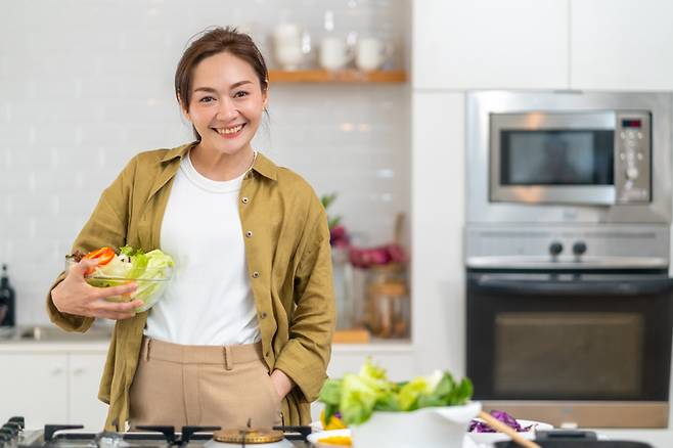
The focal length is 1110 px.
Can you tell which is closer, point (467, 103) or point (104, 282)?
point (104, 282)

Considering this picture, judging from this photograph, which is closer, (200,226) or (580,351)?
(200,226)

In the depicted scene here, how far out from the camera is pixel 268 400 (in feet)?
8.46

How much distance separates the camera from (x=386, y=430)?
1.75 meters

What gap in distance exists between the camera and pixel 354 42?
4.91 metres

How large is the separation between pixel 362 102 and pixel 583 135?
1.06m

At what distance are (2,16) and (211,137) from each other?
8.96ft

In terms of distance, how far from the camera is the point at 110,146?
4.95 metres

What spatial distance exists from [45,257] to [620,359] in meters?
2.51

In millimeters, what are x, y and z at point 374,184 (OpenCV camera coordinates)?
(173, -177, 4988)

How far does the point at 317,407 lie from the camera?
4355mm

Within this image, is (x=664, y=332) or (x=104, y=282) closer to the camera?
(x=104, y=282)

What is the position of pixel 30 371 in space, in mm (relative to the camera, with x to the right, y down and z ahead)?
(-1209, 583, 4375)

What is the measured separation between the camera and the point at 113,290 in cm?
229

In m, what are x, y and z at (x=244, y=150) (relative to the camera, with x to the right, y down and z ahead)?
(-0.22, -0.18, 2.66)

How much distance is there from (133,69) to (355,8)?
103 cm

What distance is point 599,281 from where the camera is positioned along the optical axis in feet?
14.0

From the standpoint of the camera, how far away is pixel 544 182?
439 centimetres

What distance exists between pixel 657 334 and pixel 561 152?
80 cm

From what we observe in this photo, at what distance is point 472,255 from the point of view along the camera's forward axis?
14.3 ft

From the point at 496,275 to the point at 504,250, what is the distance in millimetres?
106
